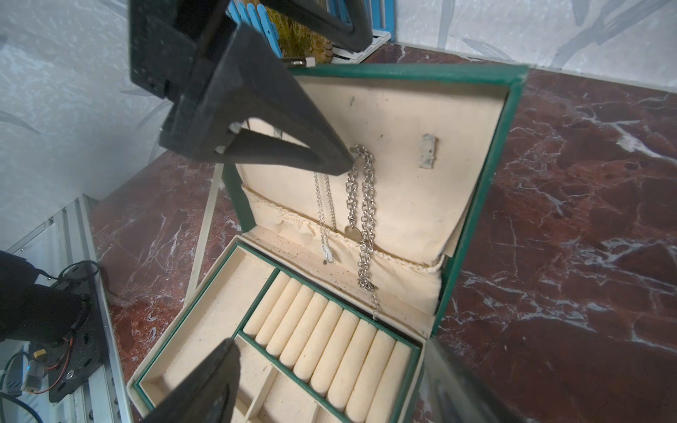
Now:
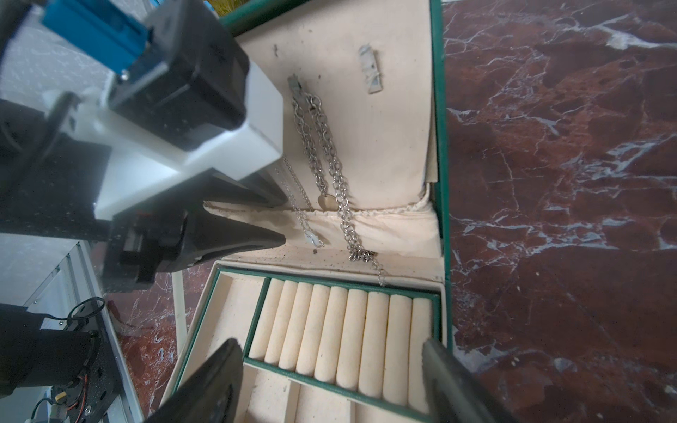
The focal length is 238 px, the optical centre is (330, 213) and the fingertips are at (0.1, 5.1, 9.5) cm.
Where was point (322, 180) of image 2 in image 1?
[354, 215]
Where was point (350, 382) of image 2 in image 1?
[322, 388]
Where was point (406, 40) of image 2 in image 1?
[466, 142]
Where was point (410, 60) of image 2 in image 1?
[463, 158]
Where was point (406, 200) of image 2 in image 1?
[419, 259]
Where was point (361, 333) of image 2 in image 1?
[343, 352]
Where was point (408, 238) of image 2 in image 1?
[410, 290]
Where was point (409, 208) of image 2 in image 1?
[420, 268]
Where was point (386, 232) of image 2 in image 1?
[393, 277]
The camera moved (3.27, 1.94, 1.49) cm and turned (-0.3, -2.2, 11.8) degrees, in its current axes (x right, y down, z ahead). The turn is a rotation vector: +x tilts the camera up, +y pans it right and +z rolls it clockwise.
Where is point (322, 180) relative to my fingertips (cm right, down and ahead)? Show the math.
Match in image 1: (354, 215)
Lens distortion: small
Corrected for the turn = (354, 215) rotated by (0.3, 2.2, -11.8) degrees = (363, 208)
Shift in x = 363 - 322 = 41 px
Pixels from centre = 363 - 330 = 33 px
Depth = (focal length * move right - pixels from centre * move ahead) / shift = (238 * 3.27 - 33 * 1.49) / 41 = (778.26 - 49.17) / 41 = 729.09 / 41 = 17.8 cm
Right of the camera ~ -0.6 cm
Down from the camera ~ -2.3 cm
From the fingertips = (right, down, depth) - fingertips = (-0.6, -2.3, 17.8) - (0.1, 5.1, 9.5) = (-0.7, -7.4, 8.3) cm
Would closing now pinch that exact spot? no
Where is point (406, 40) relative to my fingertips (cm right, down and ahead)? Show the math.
Match in image 1: (466, 142)
Lens distortion: small, but non-square pixels can throw off triangulation
Depth ~ 10.3 cm
Right of the camera ~ 3.3 cm
Down from the camera ~ -7.0 cm
From the fingertips = (right, down, depth) - fingertips = (3.3, -7.0, 10.3) - (0.1, 5.1, 9.5) = (3.2, -12.1, 0.8) cm
Would closing now pinch that exact spot? no
